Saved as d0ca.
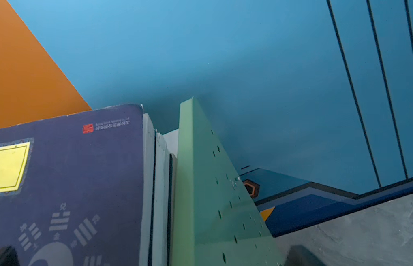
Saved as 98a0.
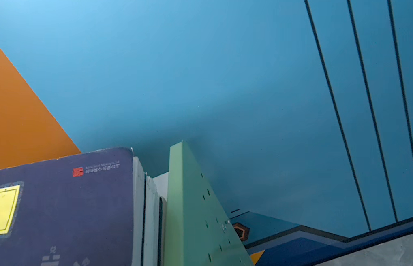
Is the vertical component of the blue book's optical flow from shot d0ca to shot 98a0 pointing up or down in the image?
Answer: down
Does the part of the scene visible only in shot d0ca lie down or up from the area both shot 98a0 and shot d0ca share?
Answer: down
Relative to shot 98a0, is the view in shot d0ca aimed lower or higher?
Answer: lower
